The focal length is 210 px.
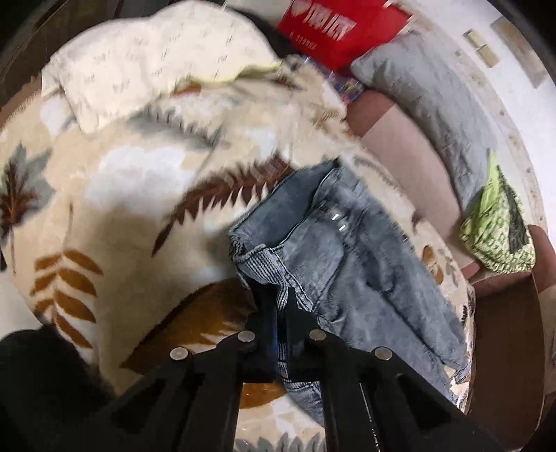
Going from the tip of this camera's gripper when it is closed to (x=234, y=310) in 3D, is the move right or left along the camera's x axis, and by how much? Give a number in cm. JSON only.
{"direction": "left", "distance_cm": 3.0}

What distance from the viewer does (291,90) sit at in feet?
1.389

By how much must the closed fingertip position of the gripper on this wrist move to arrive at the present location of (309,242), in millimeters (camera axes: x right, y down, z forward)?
(30, -32, 60)

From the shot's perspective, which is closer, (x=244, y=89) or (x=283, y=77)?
(x=244, y=89)

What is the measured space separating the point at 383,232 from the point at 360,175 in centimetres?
19.2

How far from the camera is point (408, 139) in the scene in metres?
0.500

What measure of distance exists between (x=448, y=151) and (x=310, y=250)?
618 millimetres

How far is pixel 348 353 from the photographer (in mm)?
65

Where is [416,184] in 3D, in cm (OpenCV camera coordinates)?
(43.6, -17.0, 54.9)

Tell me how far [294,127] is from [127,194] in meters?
0.250

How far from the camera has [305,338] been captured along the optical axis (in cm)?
7.7

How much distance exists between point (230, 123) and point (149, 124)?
3.73 inches

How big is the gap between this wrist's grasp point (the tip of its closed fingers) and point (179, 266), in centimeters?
7.4

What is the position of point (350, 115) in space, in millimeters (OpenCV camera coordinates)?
(227, -378, 546)

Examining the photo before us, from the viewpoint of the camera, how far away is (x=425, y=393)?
41mm

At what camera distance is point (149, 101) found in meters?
0.190

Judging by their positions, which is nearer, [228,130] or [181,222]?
[181,222]

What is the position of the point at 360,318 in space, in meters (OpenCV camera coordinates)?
(0.080, 0.075, 0.182)

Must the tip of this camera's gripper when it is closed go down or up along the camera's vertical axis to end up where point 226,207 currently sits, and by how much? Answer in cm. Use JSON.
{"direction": "up", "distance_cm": 6.3}

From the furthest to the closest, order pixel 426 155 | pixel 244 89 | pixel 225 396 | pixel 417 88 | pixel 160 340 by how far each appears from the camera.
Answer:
pixel 426 155 > pixel 417 88 > pixel 244 89 > pixel 160 340 > pixel 225 396

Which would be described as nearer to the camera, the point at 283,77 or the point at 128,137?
the point at 128,137

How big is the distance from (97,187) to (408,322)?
1.278 feet

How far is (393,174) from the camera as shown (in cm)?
56.6

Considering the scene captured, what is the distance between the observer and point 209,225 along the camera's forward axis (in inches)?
6.66

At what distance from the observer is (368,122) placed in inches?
20.68

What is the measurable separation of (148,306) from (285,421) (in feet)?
0.471

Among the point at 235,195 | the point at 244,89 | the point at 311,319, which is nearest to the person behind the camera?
the point at 311,319
